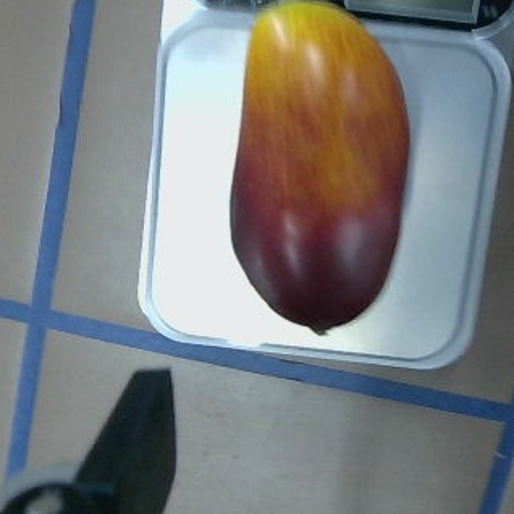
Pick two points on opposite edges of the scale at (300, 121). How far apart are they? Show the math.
Actual size ~ 14.1 cm
Edges: (156, 106), (501, 144)
Size in pixels = sqrt((501 - 156)**2 + (144 - 106)**2) = 347 px
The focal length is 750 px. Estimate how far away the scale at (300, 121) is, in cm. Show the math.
Distance from the camera = focal length * actual size / size in pixels = 750 * 14.1 / 347 = 30.5 cm
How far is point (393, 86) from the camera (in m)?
0.257
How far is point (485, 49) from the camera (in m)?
0.298
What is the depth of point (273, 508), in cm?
37.8
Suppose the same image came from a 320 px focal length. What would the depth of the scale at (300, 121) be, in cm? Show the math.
Distance from the camera = focal length * actual size / size in pixels = 320 * 14.1 / 347 = 13.0 cm
